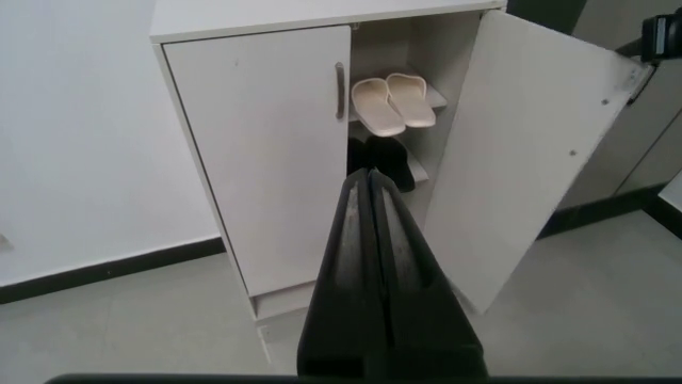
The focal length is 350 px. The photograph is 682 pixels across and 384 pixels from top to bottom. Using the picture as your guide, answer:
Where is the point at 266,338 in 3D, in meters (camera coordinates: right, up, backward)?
(-0.204, -0.397, -0.976)

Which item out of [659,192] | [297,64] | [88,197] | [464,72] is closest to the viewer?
[297,64]

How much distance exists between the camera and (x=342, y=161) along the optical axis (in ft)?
2.17

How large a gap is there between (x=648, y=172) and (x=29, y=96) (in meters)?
1.77

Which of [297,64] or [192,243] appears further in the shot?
[192,243]

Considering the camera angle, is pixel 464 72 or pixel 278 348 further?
pixel 278 348

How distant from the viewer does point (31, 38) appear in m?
0.64

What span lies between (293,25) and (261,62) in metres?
0.07

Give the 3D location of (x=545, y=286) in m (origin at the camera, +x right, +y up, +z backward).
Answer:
(0.664, -0.290, -1.122)

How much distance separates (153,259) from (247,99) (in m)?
0.80

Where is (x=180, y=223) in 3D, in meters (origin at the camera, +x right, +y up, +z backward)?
(-0.471, -0.079, -1.033)

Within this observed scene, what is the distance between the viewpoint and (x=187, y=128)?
1.676 ft

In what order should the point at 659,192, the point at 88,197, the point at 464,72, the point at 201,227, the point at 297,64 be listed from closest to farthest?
the point at 297,64
the point at 464,72
the point at 88,197
the point at 201,227
the point at 659,192

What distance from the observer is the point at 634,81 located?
0.49 m

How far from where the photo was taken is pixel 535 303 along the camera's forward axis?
108.3 cm

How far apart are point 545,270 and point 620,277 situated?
27.4 cm

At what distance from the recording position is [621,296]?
113.9 cm

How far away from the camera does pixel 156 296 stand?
1.05 m

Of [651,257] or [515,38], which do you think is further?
[651,257]

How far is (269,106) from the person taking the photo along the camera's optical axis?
1.762 feet

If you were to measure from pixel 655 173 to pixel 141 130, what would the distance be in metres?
1.64

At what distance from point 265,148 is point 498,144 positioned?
0.46 metres

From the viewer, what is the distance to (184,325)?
994 mm
